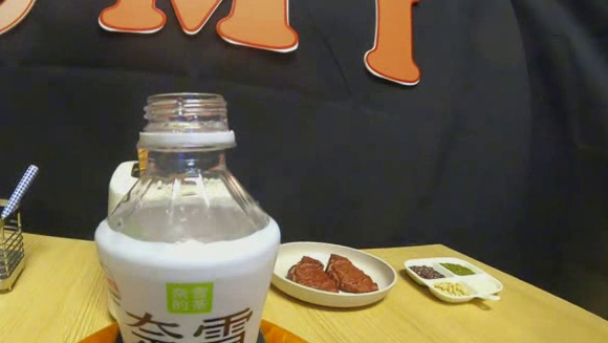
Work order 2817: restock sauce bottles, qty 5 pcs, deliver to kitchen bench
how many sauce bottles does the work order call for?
5 pcs

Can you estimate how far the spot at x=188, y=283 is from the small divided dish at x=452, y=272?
52.5 cm.

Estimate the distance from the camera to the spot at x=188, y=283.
8.0 cm.

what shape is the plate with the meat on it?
round

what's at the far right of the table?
It's a white divided dish with small portions of what look like spices or seeds.

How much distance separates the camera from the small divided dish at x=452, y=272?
50.0 cm.

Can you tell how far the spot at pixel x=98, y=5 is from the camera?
43.1 cm.

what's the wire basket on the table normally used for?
holding utensils

